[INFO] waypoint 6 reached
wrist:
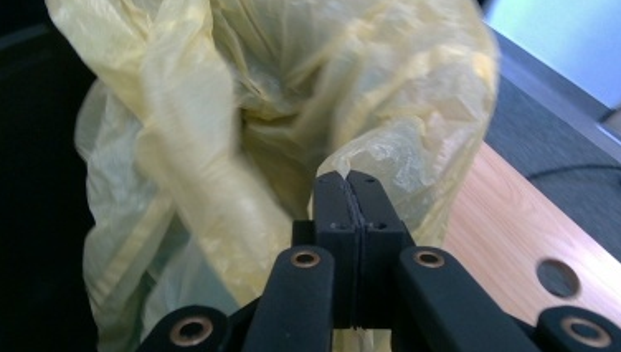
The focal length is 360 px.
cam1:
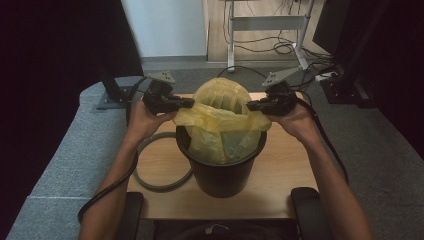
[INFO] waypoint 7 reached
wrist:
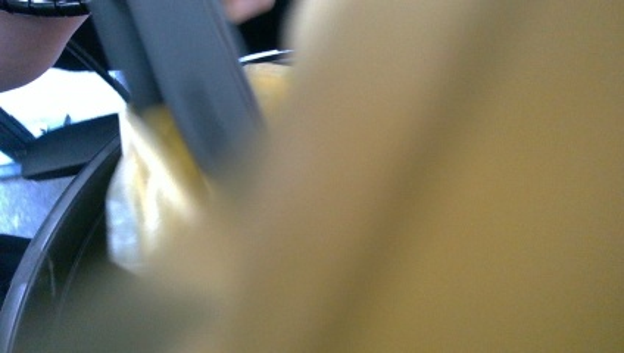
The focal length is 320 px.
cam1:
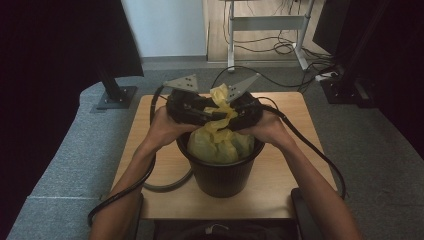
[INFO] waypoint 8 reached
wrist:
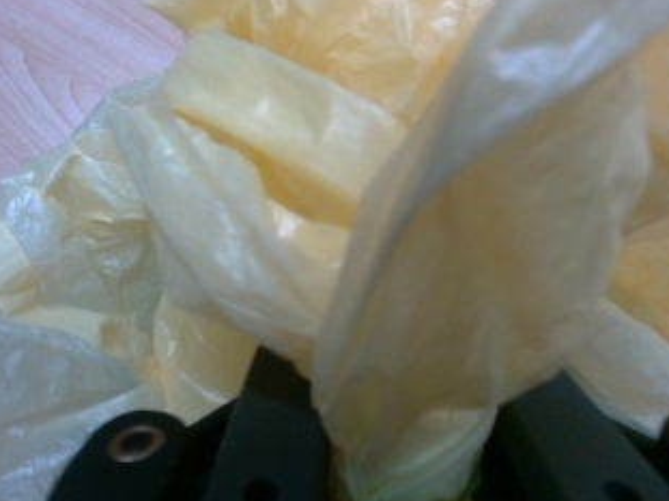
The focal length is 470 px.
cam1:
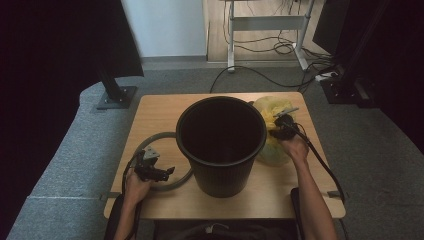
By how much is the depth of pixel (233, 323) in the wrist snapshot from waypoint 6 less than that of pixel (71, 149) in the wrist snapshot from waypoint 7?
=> 37.6 centimetres
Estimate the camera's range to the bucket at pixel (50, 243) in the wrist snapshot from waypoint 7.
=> around 12.2 centimetres
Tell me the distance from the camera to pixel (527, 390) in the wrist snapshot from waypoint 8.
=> around 6.7 centimetres
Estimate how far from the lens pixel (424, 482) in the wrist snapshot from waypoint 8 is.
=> around 6.5 centimetres
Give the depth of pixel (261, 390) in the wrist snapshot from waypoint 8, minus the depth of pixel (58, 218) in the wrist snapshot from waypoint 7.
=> -6.0 centimetres
